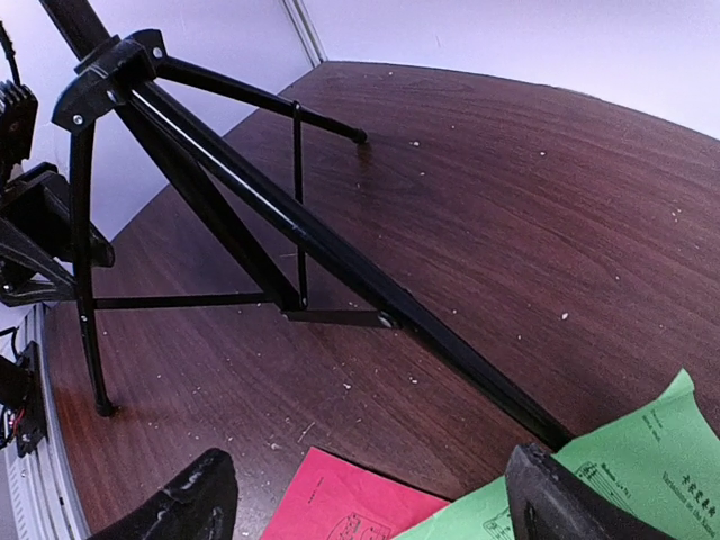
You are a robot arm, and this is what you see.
How far is the surface at (115, 198) to the red sheet at pixel (338, 506)? Roughly is fine.
595 mm
How far does the camera sit from the red sheet at pixel (338, 506)? Roughly is fine.
206 mm
Is the surface at (470, 392) more in the foreground than the surface at (359, 159)? Write 1 for yes and 0 for no.
1
Estimate depth: the surface at (82, 407). Roughly is fine.
328 mm
Need depth of the surface at (520, 18) from the camera. Roughly is fine.
366 mm
In this picture, how far from the camera is the surface at (555, 389)? Roughly is fine.
211 mm
